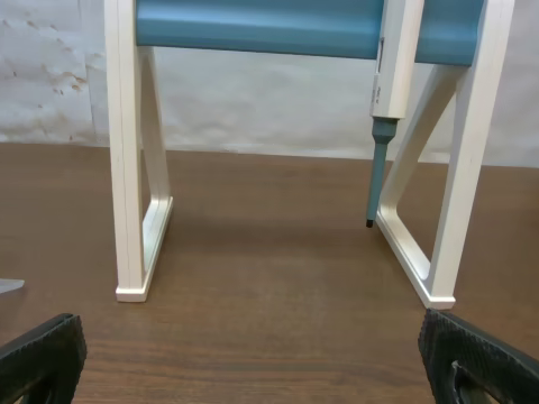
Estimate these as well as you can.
Do you need to move left to be aligned with the glossy blue bar? (yes/no)
no
How deep is the glossy blue bar relative to the fingertips, in the gripper's pointing direction in cm? Leave out the unit.
23.5
